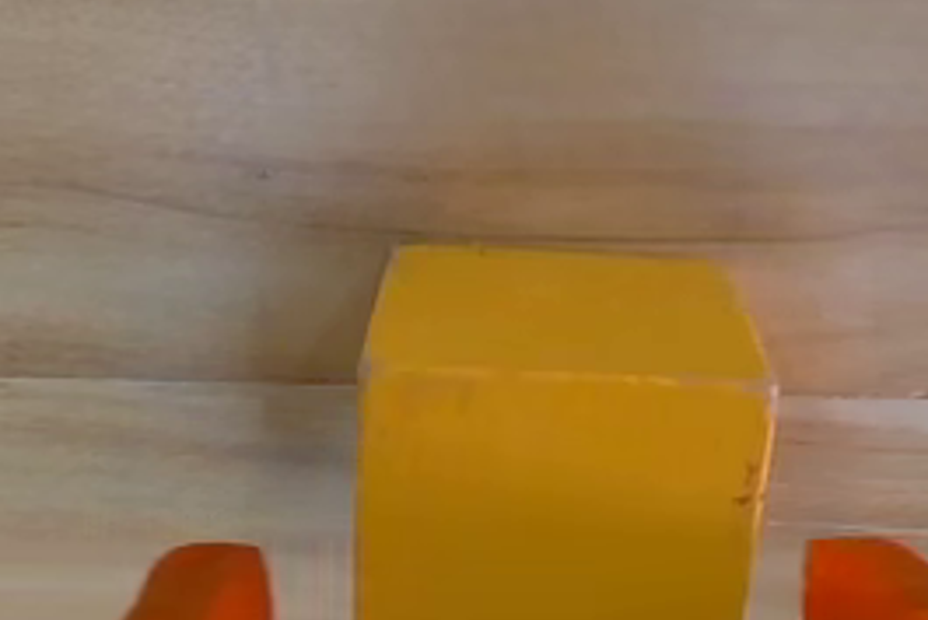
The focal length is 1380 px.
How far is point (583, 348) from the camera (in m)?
0.128
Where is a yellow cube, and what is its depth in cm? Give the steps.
Location: (565, 411)
Edges: (360, 483), (762, 503)
Apparent size = √((762 − 360)² + (503 − 483)²) = 402 px
Actual size ≈ 3.7 cm
Depth = focal length × actual size / apparent size = 1380 × 3.7 / 402 = 12.7 cm
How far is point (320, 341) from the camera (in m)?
0.163
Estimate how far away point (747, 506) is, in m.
0.127
